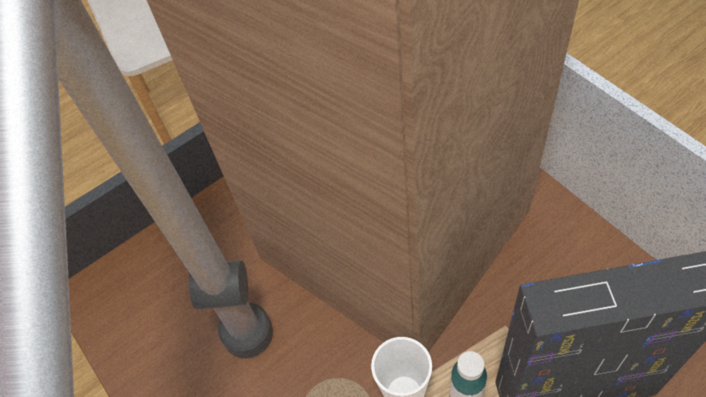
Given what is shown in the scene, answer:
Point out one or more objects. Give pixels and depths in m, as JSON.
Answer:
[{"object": "cup", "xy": [402, 368], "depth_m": 0.879}, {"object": "bottle", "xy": [468, 376], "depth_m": 0.770}]

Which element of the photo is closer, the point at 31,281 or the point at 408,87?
the point at 31,281

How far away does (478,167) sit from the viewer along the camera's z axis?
0.683 meters

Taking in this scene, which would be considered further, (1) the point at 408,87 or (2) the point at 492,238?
(2) the point at 492,238

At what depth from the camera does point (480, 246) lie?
2.842ft

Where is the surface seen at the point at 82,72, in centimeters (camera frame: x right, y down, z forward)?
(-19.1, -8.9, 47.8)

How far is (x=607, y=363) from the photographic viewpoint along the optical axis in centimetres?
71.6

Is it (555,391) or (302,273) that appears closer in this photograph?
(555,391)

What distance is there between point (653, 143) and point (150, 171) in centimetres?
72.6

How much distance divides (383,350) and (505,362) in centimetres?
14.5

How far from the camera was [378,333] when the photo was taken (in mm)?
918

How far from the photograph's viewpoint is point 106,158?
229.1 cm

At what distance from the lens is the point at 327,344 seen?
3.084 ft

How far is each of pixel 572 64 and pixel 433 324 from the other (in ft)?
1.523

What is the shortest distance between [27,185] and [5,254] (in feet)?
0.133

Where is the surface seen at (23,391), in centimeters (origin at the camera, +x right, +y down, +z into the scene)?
(-18.6, 10.8, 38.1)

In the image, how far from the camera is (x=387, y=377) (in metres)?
0.876

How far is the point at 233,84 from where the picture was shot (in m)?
0.626
